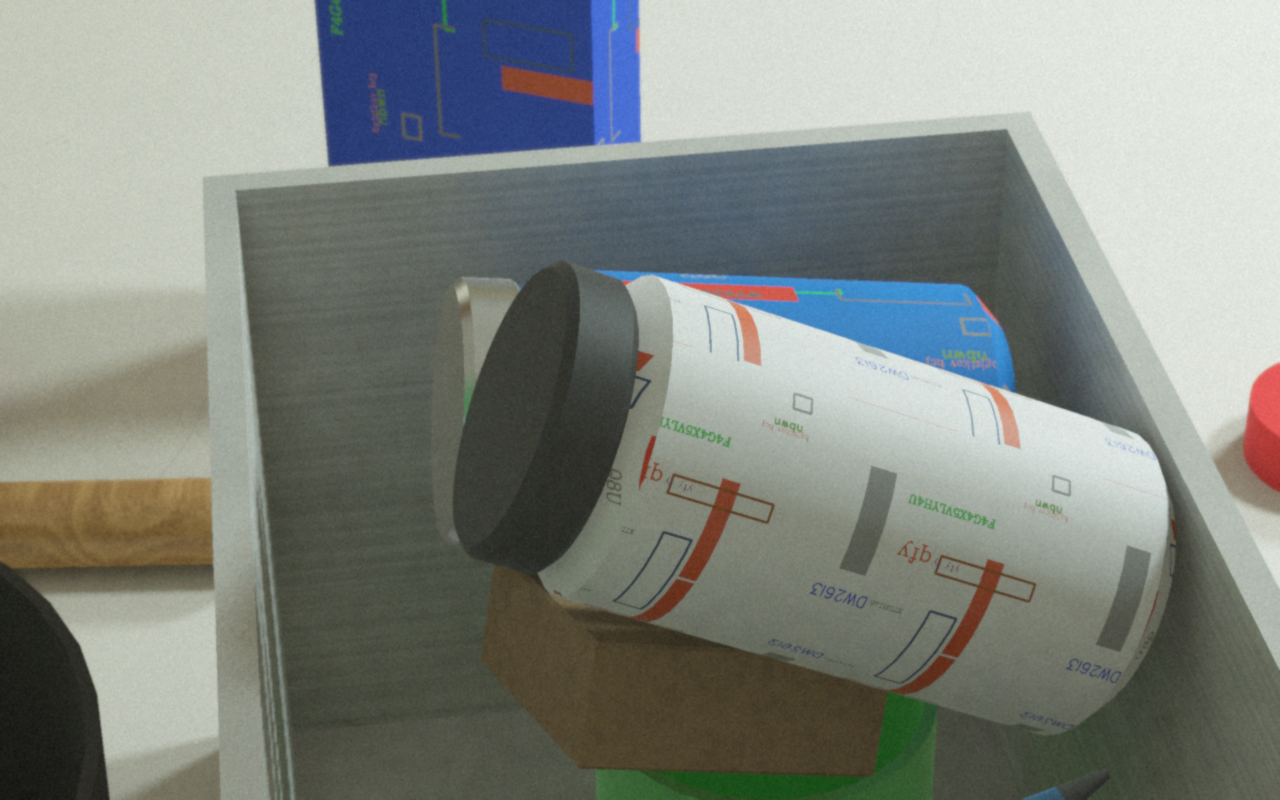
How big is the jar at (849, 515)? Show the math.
True span ≈ 14.3 cm
Edge pixels: (473, 393), (1161, 617)
Apparent span = √((1161 - 473)² + (617 - 393)²) = 724 px
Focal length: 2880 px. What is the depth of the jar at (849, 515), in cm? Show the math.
Depth = focal length · true span / apparent span = 2880 · 14.3 / 724 = 56.9 cm
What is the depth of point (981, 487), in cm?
55.6
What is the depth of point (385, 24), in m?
0.86
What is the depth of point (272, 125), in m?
1.05
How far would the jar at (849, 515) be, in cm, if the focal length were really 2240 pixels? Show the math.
Depth = focal length · true span / apparent span = 2240 · 14.3 / 724 = 44.2 cm
